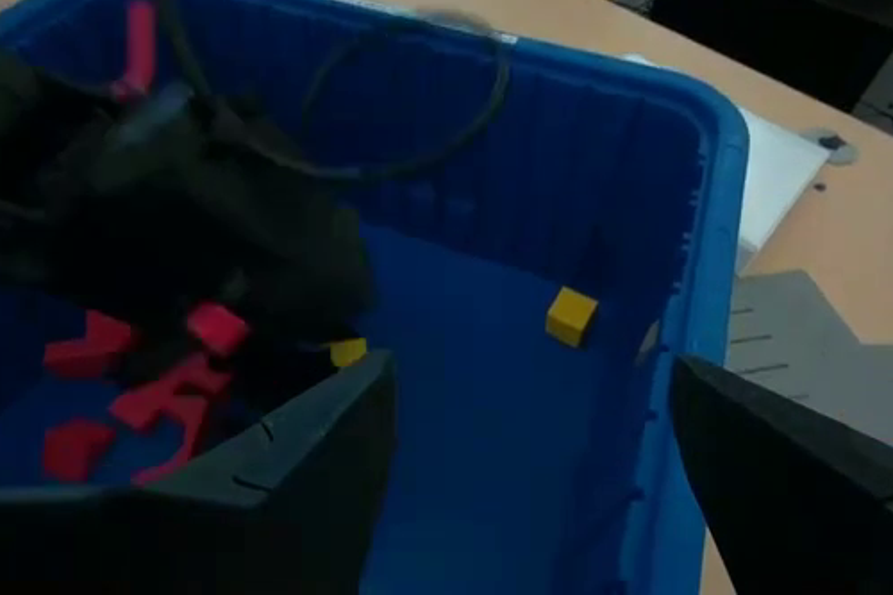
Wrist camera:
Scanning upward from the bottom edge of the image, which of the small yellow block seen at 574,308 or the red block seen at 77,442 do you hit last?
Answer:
The small yellow block
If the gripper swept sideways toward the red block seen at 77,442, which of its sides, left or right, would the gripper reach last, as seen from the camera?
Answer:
Left
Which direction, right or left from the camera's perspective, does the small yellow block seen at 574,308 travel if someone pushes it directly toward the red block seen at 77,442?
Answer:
Left
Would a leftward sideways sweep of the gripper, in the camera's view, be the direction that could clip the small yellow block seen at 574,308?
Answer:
No
